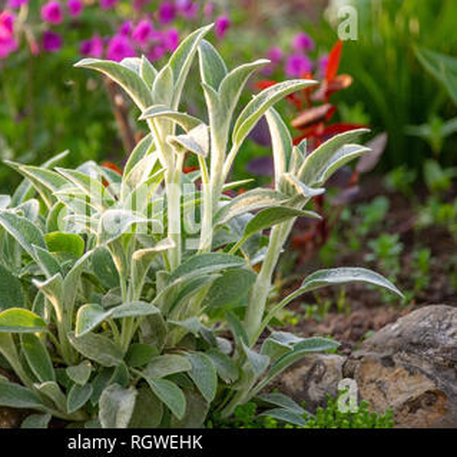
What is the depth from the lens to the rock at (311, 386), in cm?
184.4
